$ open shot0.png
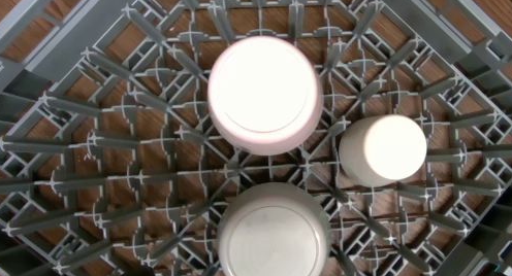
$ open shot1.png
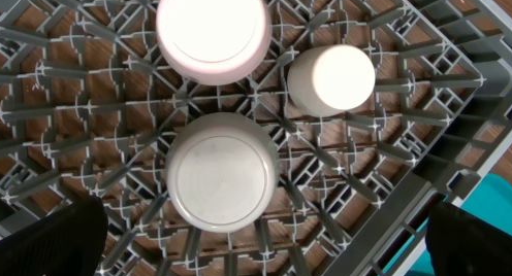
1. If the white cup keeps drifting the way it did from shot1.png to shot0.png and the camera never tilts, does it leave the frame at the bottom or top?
bottom
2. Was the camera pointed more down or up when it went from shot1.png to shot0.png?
up
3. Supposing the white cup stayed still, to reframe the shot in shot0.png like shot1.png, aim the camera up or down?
down
